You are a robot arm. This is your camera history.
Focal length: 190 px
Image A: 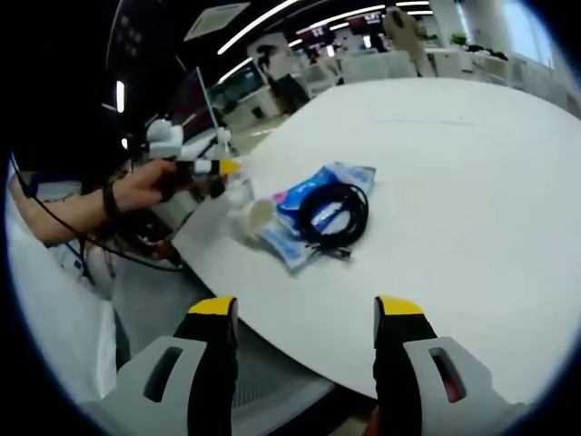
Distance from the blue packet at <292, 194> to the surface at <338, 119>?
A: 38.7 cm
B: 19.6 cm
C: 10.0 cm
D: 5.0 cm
A: 38.7 cm

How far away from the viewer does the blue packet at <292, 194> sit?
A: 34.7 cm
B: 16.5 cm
A: 34.7 cm

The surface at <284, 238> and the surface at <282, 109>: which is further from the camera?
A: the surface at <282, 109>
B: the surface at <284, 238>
A: the surface at <282, 109>

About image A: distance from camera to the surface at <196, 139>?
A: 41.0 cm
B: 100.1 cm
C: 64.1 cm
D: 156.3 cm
C: 64.1 cm

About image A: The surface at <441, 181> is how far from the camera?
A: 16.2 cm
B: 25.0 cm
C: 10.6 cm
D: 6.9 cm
B: 25.0 cm

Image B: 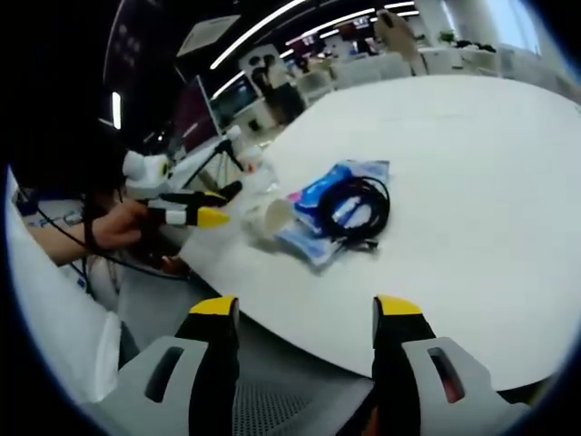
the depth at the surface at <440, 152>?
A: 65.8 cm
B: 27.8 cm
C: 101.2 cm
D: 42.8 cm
B: 27.8 cm

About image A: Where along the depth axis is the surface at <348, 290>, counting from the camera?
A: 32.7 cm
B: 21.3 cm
B: 21.3 cm

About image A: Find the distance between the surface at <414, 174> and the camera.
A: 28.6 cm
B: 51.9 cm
A: 28.6 cm

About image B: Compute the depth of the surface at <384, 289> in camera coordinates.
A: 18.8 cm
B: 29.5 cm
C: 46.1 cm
A: 18.8 cm

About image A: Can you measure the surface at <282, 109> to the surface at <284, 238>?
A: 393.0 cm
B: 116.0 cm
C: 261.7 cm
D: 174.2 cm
A: 393.0 cm

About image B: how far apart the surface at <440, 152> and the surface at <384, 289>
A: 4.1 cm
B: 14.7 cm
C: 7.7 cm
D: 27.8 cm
D: 27.8 cm

